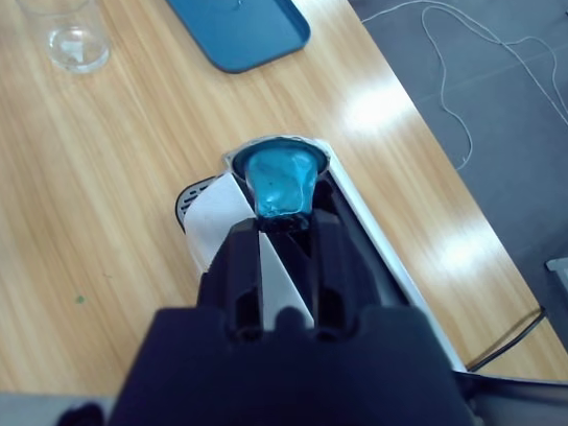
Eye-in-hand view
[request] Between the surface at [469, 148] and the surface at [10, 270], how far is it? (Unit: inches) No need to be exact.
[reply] approximately 73 inches
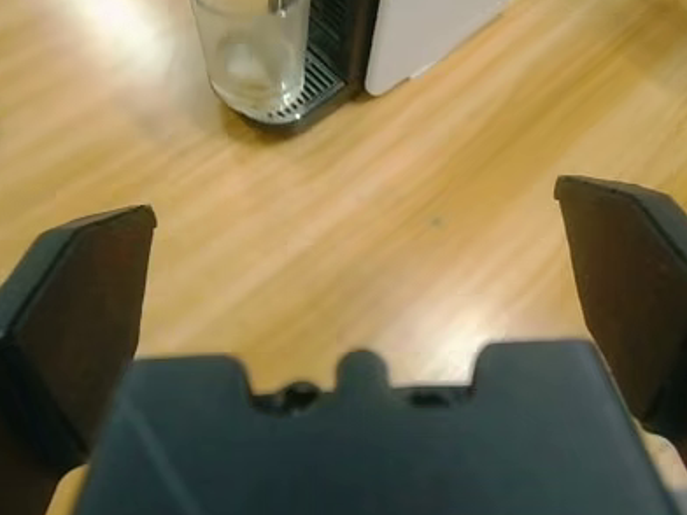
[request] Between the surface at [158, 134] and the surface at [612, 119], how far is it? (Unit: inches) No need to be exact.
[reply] approximately 14 inches
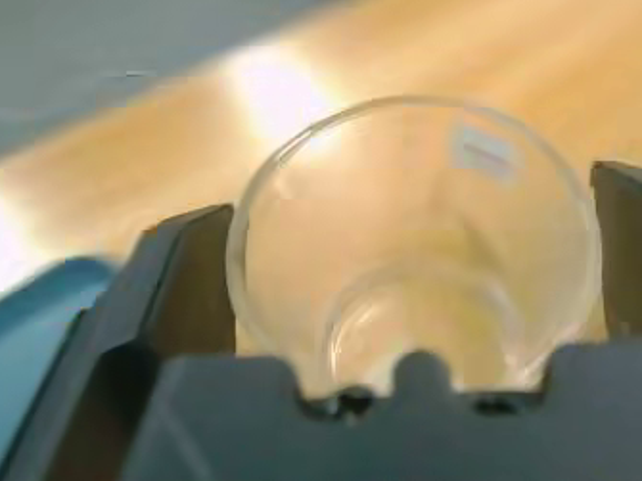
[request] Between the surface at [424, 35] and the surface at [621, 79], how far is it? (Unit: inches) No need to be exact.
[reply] approximately 6 inches
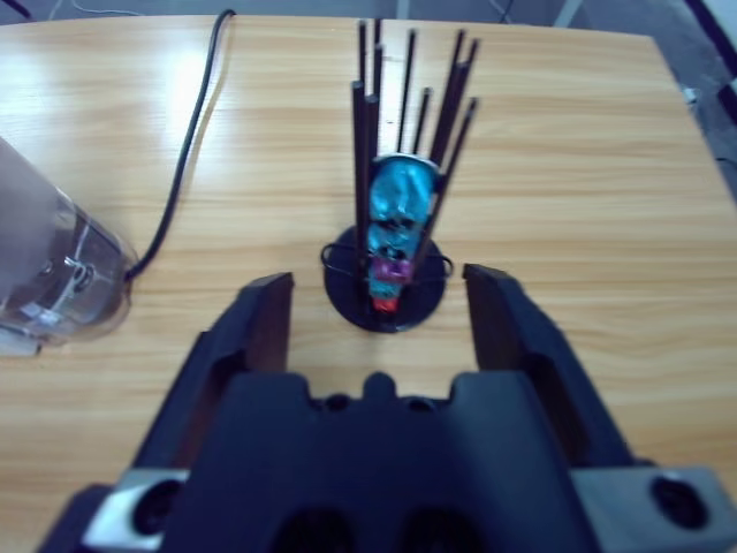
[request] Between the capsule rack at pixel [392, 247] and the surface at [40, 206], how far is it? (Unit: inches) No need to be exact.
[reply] approximately 8 inches
